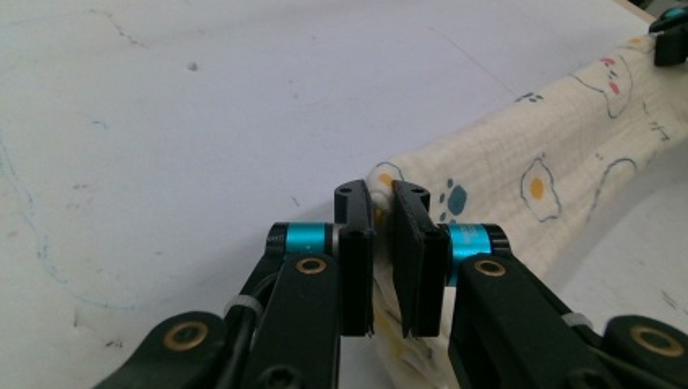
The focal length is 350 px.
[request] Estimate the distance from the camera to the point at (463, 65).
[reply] Along the camera's viewing axis, the point at (463, 65) is 267 mm out.
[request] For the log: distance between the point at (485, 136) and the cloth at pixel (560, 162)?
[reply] The Euclidean distance from the point at (485, 136) to the cloth at pixel (560, 162) measures 55 mm.
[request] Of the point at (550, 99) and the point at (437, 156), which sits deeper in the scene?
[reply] Between the point at (550, 99) and the point at (437, 156), the one lying at greater depth is the point at (550, 99).
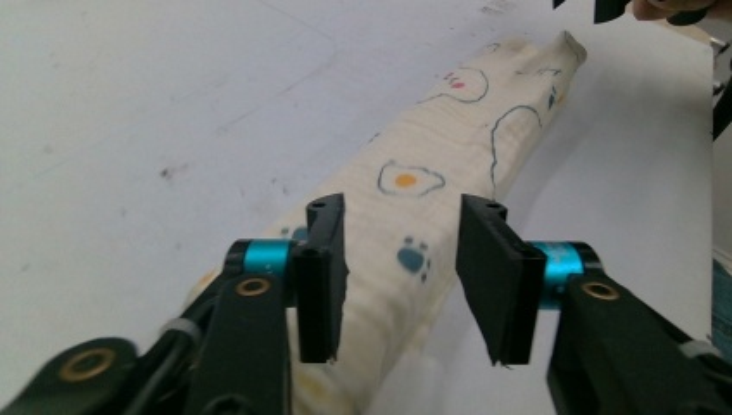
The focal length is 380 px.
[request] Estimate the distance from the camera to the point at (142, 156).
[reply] Along the camera's viewing axis, the point at (142, 156) is 190 mm out.
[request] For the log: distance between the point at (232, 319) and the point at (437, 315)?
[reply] The Euclidean distance from the point at (232, 319) to the point at (437, 315) measures 119 mm.
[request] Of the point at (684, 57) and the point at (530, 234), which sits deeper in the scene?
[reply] Between the point at (684, 57) and the point at (530, 234), the one lying at greater depth is the point at (684, 57).
